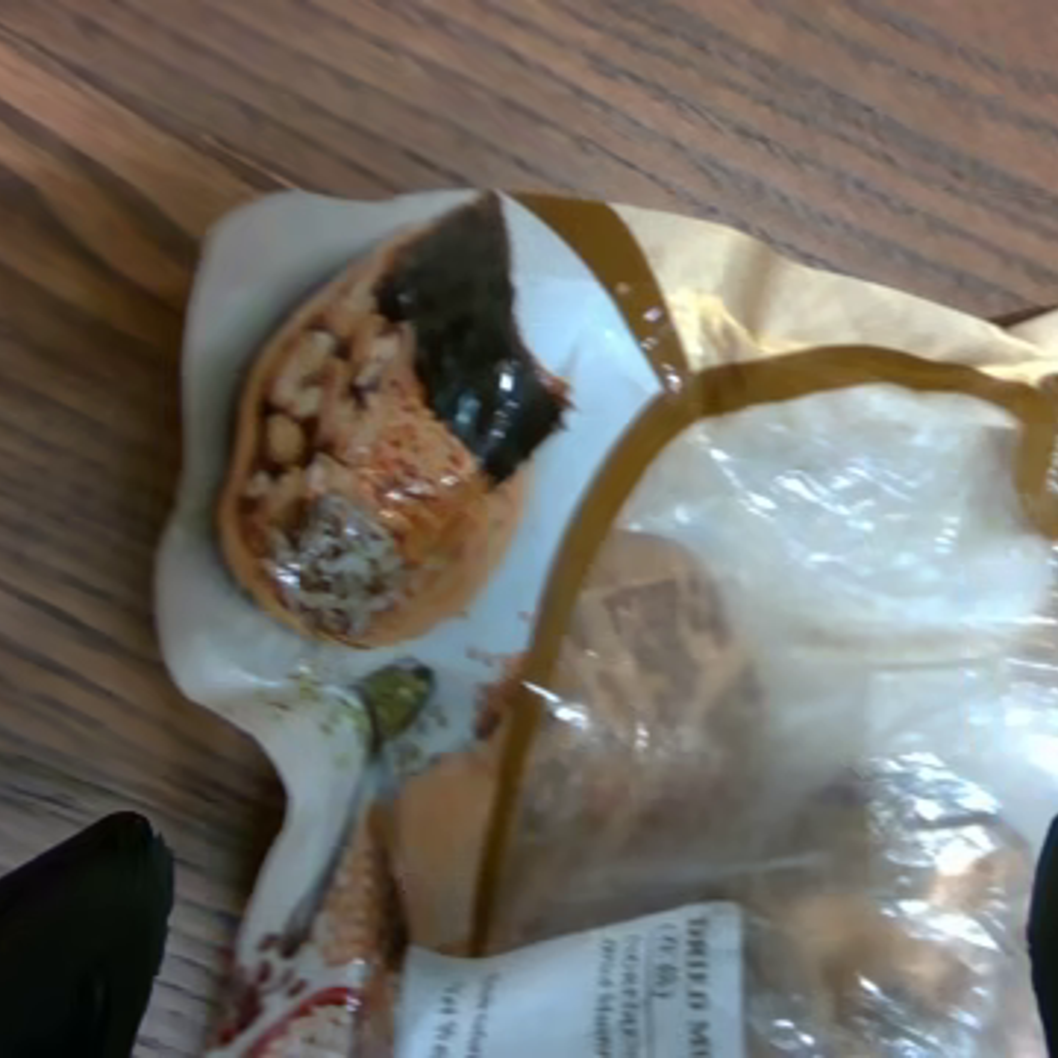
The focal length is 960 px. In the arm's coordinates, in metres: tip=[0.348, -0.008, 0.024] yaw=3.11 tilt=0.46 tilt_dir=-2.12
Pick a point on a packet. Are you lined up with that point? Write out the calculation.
Packet: pixel (662, 645)
Spot straight below the gripper: (530, 787)
Error right in the picture ≈ 0.017 m
Error up in the picture ≈ 0.018 m
Picture right, in the arm's axes = (cos(yaw), sin(yaw)) = (cos(3.11), sin(3.11)) = (-1.000, 0.032)
Picture up, in the arm's axes = (-sin(yaw), cos(yaw)) = (-0.032, -1.000)
Move = error right × picture right + error up × picture up = 0.017 × (-1.000, 0.032) + 0.018 × (-0.032, -1.000) = (-0.018, -0.017) m
New position = tip + move = (0.348, -0.008) + (-0.018, -0.017) = (0.330, -0.025) m
Distance to move = √((-0.018)² + (-0.017)²) = 0.025 m
Lined up (within 0.02 m)? 0.025 ≥ 0.02, so no
